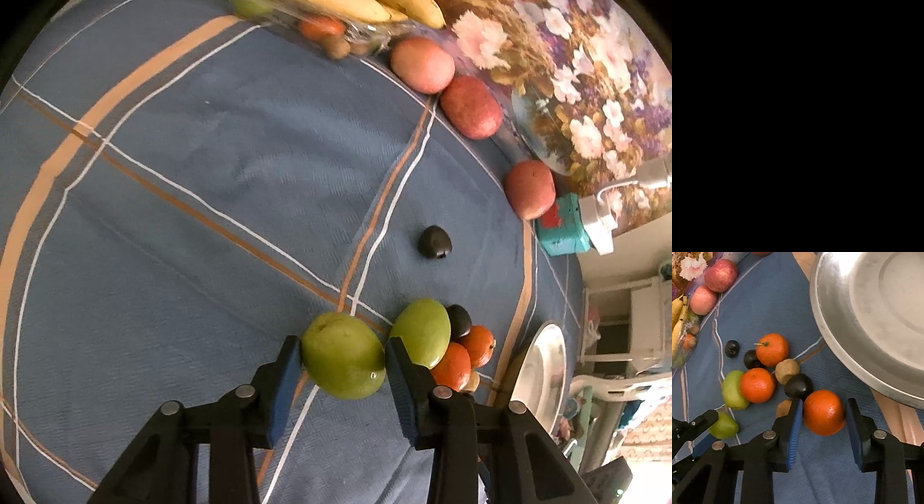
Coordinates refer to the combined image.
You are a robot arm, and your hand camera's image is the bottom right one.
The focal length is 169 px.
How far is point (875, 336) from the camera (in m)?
0.138
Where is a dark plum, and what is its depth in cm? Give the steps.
Position in the image: (799, 386)
Edge pixels: (789, 397), (809, 377)
Size in pixels = sqrt((809 - 789)^2 + (397 - 377)^2) = 28 px
Real size ≈ 2.5 cm
Distance from the camera = focal length * real size / size in pixels = 169 * 2.5 / 28 = 15.1 cm
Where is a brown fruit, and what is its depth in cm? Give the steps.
Position in the image: (787, 371)
Edge pixels: (776, 378), (796, 361)
Size in pixels = sqrt((796 - 776)^2 + (378 - 361)^2) = 26 px
Real size ≈ 2.6 cm
Distance from the camera = focal length * real size / size in pixels = 169 * 2.6 / 26 = 16.9 cm
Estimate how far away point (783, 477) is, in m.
0.150
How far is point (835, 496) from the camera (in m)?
0.121
